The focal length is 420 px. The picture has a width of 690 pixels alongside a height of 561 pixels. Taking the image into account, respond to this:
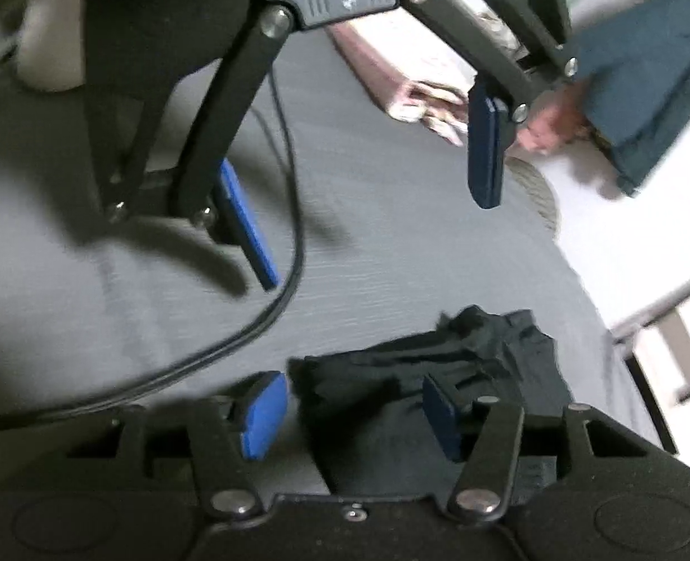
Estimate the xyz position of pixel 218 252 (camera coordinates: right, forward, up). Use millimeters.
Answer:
(-54, 173, 12)

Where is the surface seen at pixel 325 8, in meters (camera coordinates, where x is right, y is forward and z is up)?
(-0.006, 0.095, 0.073)

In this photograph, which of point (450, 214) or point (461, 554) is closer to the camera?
point (461, 554)

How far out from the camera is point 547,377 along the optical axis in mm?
258

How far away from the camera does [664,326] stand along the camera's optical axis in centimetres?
118.5

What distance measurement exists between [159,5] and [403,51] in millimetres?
367

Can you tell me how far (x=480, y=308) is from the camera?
0.827 feet

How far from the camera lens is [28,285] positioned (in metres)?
0.110

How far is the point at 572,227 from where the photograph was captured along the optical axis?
145.2 centimetres

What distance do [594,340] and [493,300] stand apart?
0.725ft

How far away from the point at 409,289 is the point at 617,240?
1494 mm

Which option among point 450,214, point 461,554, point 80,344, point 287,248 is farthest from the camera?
point 450,214

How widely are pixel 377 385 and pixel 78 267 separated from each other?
0.428ft

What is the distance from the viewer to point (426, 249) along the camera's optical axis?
0.275 metres

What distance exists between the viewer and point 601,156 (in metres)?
1.324

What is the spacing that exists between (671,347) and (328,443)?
62.16 inches

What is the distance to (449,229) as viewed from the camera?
0.314m

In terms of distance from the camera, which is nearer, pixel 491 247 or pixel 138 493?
pixel 138 493

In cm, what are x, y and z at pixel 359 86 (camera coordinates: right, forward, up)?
(1.3, 37.5, 18.9)

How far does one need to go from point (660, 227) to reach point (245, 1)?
5.395ft

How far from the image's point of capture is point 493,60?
11.2 cm

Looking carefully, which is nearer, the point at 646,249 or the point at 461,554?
the point at 461,554

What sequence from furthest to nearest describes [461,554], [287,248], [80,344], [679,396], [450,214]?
[679,396]
[450,214]
[287,248]
[80,344]
[461,554]
